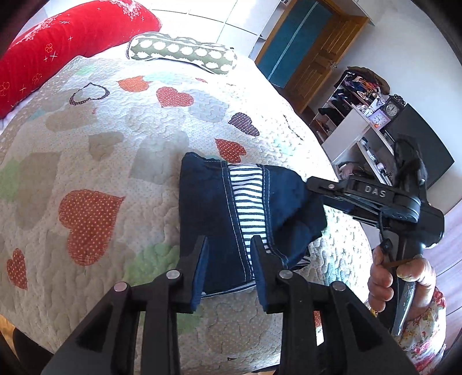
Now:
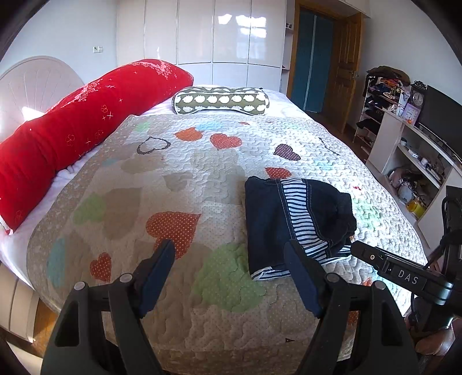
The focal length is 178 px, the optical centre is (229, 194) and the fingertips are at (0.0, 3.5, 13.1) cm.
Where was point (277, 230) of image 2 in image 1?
[218, 231]
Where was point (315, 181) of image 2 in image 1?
[275, 168]
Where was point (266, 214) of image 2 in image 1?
[205, 208]
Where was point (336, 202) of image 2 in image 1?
[300, 199]
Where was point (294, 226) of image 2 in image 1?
[241, 227]
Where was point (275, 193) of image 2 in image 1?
[217, 181]
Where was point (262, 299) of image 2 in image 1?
[200, 321]
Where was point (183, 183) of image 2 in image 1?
[110, 149]
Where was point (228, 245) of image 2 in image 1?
[156, 246]
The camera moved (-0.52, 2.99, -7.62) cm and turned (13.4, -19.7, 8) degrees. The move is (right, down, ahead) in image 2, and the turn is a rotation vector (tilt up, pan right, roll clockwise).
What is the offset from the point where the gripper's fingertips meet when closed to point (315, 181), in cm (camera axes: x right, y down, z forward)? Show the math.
Match in image 1: (275, 168)
Lens distortion: too large to triangulate
Depth ≈ 25.6 cm
Right of the camera ≈ 13.5 cm
Down from the camera ≈ -2.0 cm
From the fingertips = (right, down, depth) - fingertips = (13.5, -2.0, 25.6) - (0.0, 3.5, 13.1) = (13.5, -5.5, 12.5) cm
If I closed now, would that point be between the fingertips? no
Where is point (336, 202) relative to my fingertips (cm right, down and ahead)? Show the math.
Match in image 1: (300, 199)
Lens distortion: too large to triangulate
Depth ≈ 23.9 cm
Right of the camera ≈ 16.6 cm
Down from the camera ≈ 1.3 cm
From the fingertips = (right, down, depth) - fingertips = (16.6, 1.3, 23.9) - (0.0, 3.5, 13.1) = (16.6, -2.2, 10.8) cm
If I closed now, would that point be between the fingertips? no
